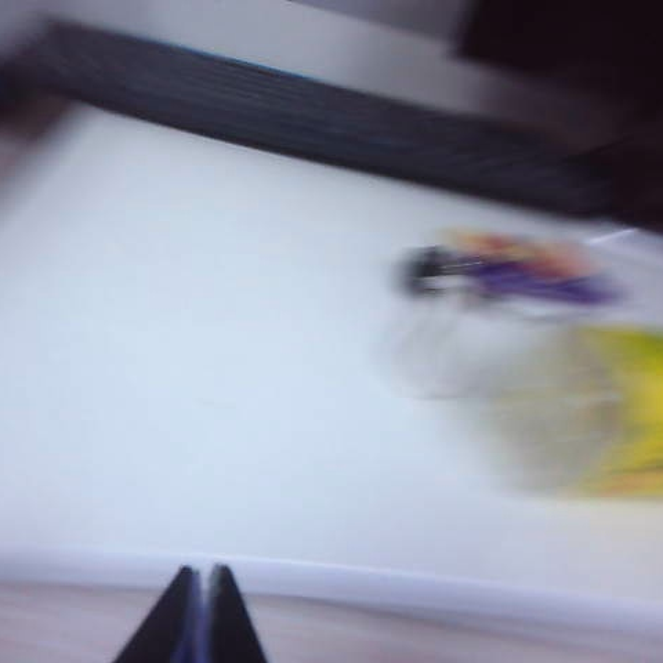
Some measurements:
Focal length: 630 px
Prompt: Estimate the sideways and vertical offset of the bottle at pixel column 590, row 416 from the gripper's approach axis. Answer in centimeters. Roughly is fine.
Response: 12 centimeters right, then 5 centimeters down

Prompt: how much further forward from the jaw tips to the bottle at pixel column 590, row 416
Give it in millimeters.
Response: 115 millimeters

